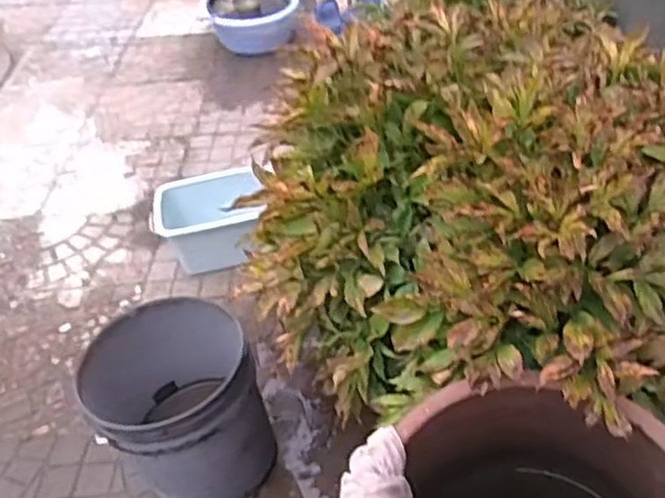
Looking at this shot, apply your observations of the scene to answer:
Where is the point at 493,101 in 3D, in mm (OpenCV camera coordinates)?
(287, -262, 1194)

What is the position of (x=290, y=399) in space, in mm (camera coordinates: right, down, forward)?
(-89, 339, 1565)

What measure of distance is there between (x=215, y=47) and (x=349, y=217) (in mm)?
1823

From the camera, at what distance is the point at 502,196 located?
1.082 metres

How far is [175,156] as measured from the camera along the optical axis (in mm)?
2346

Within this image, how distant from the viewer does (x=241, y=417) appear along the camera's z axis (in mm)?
1303

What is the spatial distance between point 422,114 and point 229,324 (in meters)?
0.554

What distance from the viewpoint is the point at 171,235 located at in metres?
1.888

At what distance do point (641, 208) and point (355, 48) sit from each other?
661mm

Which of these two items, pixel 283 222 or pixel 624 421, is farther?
pixel 283 222

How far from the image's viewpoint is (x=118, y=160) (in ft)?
7.681

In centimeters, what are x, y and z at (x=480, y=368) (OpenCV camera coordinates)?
(23.4, 18.9, 105.1)

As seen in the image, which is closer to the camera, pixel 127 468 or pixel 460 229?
pixel 460 229

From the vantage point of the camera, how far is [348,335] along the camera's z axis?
1.343 meters

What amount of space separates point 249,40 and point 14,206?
993mm

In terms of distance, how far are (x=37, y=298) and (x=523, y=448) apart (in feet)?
4.427

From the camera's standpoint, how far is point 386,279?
1.268 meters

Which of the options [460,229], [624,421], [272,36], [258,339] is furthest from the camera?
[272,36]

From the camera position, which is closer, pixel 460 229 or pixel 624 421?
pixel 624 421

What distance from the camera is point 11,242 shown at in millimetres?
2149

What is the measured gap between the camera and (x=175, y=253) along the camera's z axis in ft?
6.384

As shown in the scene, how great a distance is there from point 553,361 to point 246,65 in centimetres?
199.4

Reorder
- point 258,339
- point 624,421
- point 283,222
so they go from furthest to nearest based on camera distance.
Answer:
1. point 258,339
2. point 283,222
3. point 624,421
